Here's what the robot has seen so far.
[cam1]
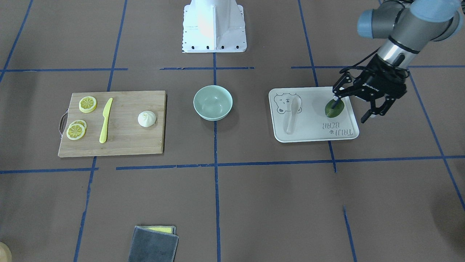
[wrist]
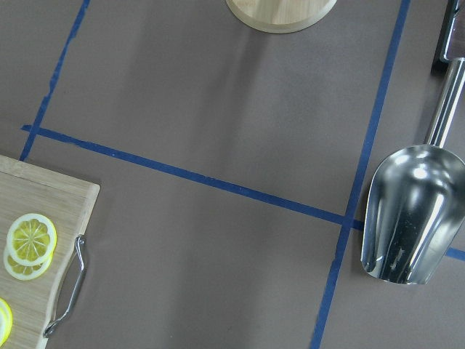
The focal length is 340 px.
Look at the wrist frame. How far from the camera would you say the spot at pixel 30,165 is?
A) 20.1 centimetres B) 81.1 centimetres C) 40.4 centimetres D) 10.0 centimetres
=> C)
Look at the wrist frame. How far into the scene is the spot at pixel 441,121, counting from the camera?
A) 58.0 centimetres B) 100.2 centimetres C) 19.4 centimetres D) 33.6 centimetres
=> D)
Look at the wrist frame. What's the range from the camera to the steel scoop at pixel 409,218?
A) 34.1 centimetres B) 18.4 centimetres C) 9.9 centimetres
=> A)
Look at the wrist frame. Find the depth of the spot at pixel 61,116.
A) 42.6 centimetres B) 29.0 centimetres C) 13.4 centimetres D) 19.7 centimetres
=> A)
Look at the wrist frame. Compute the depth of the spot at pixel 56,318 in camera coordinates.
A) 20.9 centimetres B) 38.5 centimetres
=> B)
